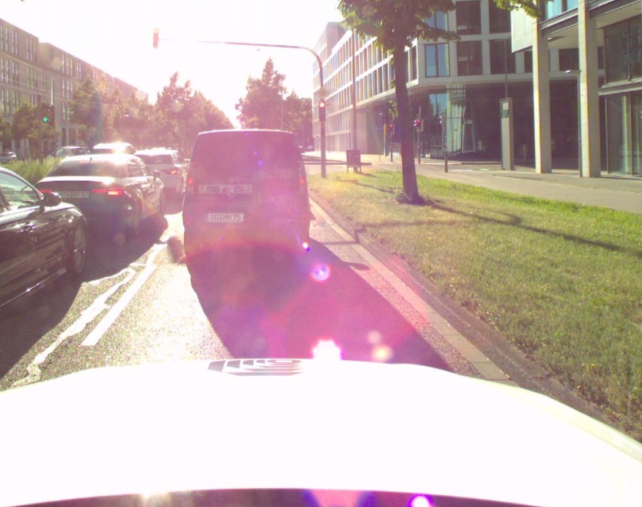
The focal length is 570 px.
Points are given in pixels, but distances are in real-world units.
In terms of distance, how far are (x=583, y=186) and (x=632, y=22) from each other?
10381 millimetres

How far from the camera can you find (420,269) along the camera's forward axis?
22.4 feet

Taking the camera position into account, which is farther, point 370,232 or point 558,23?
point 558,23

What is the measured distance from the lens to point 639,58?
25.5m

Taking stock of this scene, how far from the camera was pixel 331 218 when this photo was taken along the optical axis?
40.5 feet

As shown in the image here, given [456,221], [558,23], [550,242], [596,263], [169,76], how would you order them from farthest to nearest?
[169,76] → [558,23] → [456,221] → [550,242] → [596,263]

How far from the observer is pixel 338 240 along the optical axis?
375 inches

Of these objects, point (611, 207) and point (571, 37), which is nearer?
point (611, 207)

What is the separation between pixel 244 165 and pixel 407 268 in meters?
2.43

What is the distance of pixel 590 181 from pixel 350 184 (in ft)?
32.0

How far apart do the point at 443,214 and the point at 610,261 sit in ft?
14.8

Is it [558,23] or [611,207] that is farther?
[558,23]

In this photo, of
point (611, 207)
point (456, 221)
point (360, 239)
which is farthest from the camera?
point (611, 207)

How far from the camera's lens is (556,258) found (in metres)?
7.30

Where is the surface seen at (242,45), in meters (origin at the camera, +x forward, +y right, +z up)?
(22.31, -3.24, 8.43)

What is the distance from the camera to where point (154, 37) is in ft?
70.5

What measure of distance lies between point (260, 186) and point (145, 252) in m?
2.07

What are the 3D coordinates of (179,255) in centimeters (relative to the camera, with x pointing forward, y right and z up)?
(803, -202, -2)

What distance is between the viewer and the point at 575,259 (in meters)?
7.37

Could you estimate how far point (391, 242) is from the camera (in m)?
8.35

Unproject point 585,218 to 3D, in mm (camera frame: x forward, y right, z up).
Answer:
(11736, 4960, 754)

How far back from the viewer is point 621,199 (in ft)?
54.2

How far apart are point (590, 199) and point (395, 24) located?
797cm
